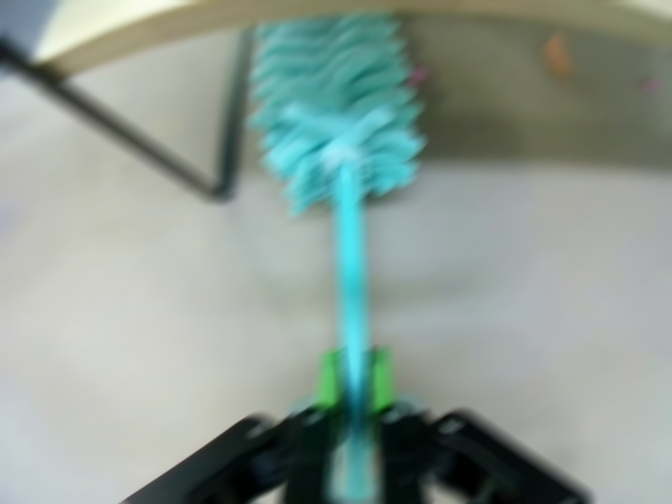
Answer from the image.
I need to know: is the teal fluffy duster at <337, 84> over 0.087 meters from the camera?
Yep
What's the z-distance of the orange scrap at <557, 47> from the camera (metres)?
Roughly 0.226 meters
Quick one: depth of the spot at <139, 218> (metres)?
Roughly 0.251 meters
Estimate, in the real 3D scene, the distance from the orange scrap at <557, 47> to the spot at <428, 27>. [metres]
Roughly 0.104 meters
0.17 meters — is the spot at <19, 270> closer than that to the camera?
Nope
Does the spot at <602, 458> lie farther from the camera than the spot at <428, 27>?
Nope
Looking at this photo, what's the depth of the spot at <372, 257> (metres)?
Roughly 0.226 meters
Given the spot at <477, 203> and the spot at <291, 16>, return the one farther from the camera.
The spot at <477, 203>
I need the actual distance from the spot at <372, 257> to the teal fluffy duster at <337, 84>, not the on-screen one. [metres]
Roughly 0.106 meters
